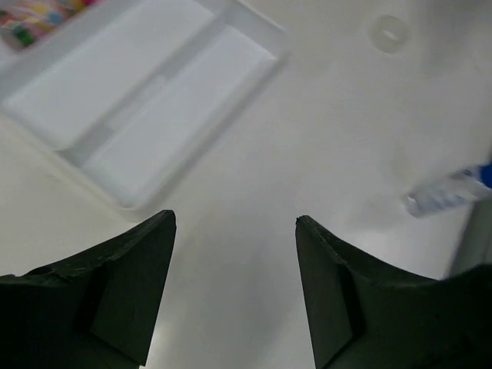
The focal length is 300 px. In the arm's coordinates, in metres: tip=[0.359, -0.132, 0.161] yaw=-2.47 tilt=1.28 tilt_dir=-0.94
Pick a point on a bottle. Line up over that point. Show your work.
Bottle: at (469, 184)
Where the gripper would land: (216, 264)
Gap right in the image ≈ 0.230 m
Gap up in the image ≈ 0.071 m
Image right, in the arm's axes = (cos(yaw), sin(yaw)) = (cos(-2.47), sin(-2.47)) = (-0.783, -0.622)
Image up, in the arm's axes = (-sin(yaw), cos(yaw)) = (0.622, -0.783)
Move = gap right × image right + gap up × image up = 0.230 × (-0.783, -0.622) + 0.071 × (0.622, -0.783) = (-0.136, -0.199) m
Target = tip + move = (0.359, -0.132) + (-0.136, -0.199) = (0.223, -0.331) m
Distance to move = √((-0.136)² + (-0.199)²) = 0.241 m
Lined up before moving (within 0.02 m)? 0.241 ≥ 0.02, so no
